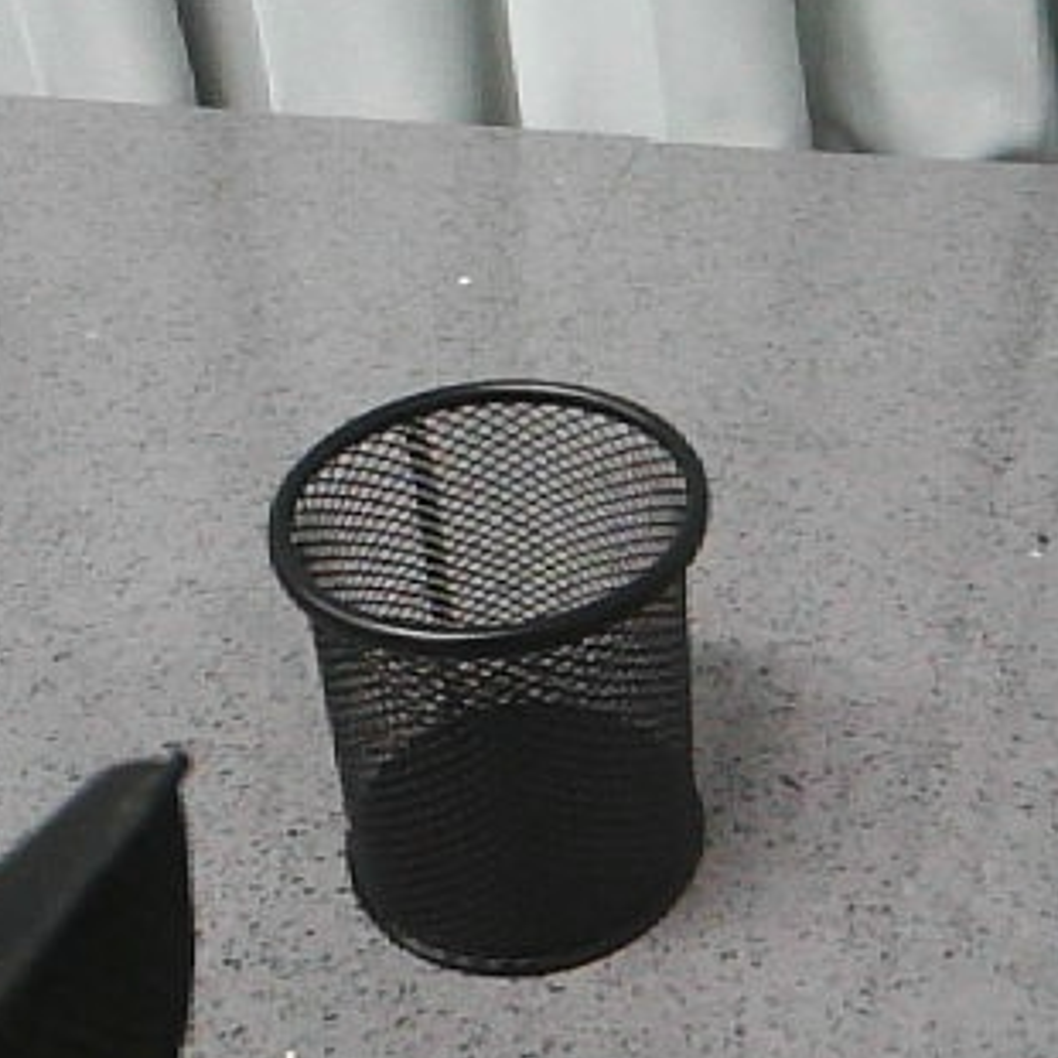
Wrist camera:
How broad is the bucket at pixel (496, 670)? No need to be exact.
Best guess: 7 cm.
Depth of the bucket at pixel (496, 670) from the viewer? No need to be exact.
It's 31 cm away.
